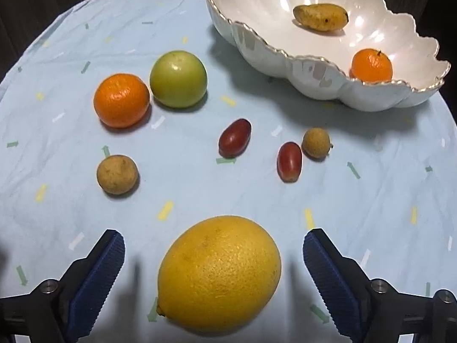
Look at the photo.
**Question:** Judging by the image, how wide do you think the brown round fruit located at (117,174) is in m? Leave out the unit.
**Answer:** 0.027

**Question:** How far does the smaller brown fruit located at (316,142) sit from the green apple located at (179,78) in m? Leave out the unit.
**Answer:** 0.113

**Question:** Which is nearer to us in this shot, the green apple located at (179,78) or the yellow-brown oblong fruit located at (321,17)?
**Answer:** green apple

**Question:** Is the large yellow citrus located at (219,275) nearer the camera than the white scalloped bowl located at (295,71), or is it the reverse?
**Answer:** large yellow citrus

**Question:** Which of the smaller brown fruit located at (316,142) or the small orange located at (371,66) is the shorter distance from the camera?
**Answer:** smaller brown fruit

